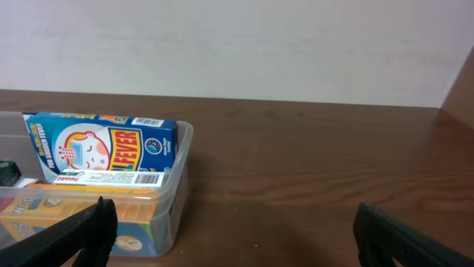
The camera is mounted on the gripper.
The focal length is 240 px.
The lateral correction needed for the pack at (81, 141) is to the left.
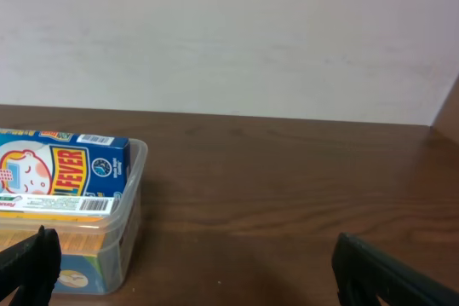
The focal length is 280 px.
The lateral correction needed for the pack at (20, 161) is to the left.
